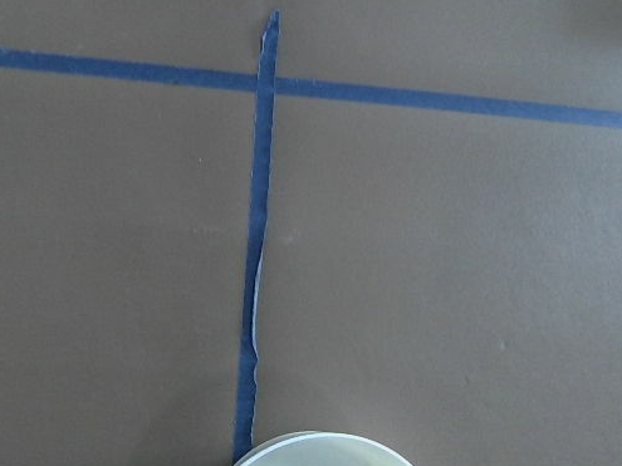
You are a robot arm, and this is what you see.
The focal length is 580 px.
Tell me how far into the scene the spot at pixel x=226, y=387 sits, measured from the camera. -> ~300mm.
Estimate the camera's range to the spot at pixel x=251, y=217. -> ~308mm.
Estimate how far from the lens the spot at pixel x=285, y=98 is. -> ~316mm.
How far is the spot at pixel x=83, y=292 located from the spot at pixel x=103, y=116? -> ~90mm.
distance from camera to the spot at pixel x=83, y=292? -> ~290mm.
So how far away from us is the spot at pixel x=211, y=273 in this picture? -> ~303mm.
Please estimate how far the spot at pixel x=285, y=98 lies from the spot at pixel x=226, y=387. -> ~156mm.
